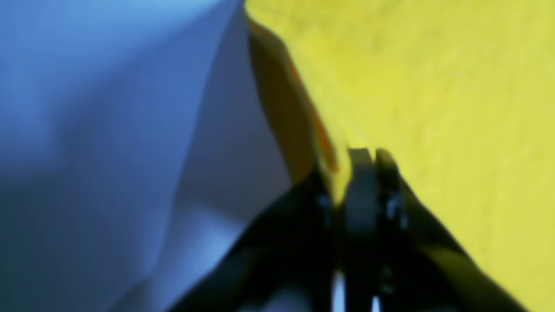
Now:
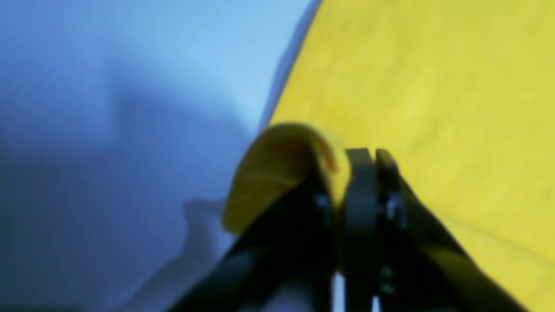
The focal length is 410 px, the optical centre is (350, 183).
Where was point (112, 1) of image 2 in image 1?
out of view
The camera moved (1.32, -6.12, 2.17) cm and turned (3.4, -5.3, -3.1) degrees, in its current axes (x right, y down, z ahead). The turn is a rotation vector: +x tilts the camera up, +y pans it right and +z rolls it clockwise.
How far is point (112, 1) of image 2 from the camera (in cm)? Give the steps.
In image 1: out of view, so can't triangulate
Estimated depth ~ 16.7 cm
